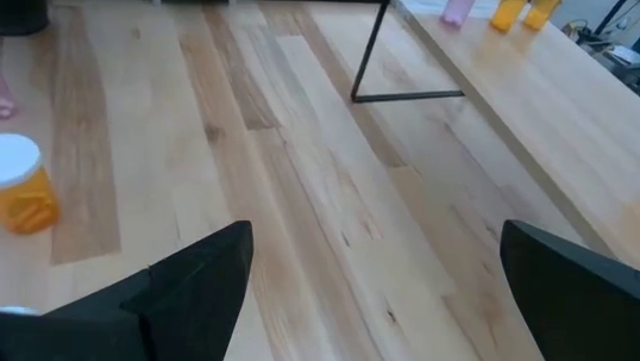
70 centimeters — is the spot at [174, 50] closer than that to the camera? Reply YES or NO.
YES
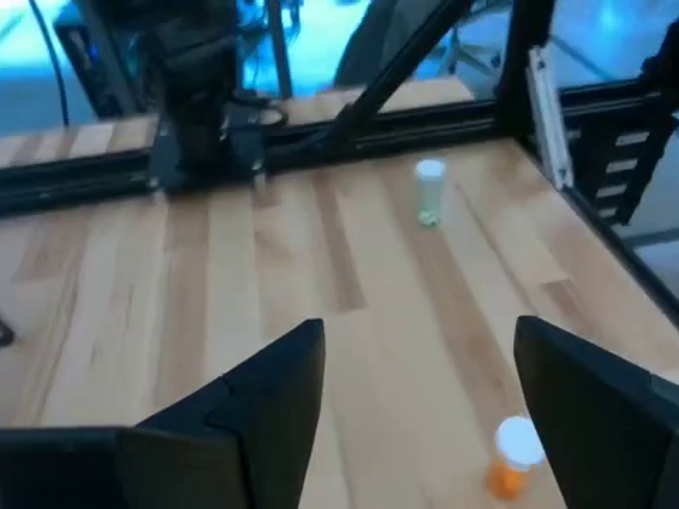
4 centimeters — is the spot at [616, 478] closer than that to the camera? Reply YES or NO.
NO
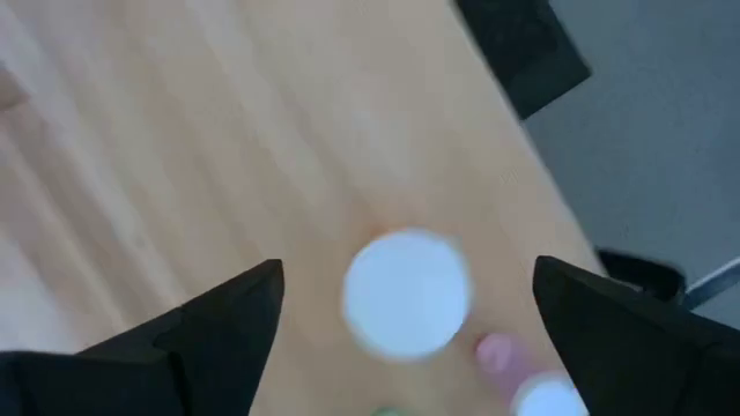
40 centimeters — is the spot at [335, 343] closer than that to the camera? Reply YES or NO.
YES
